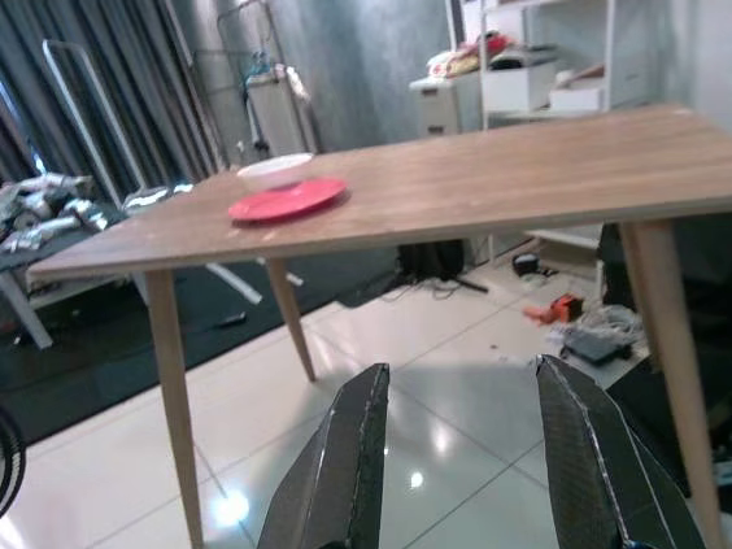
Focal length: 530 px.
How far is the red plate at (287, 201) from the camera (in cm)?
84.7
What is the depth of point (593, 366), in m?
1.484
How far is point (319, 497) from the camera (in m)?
0.072
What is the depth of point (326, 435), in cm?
8.5
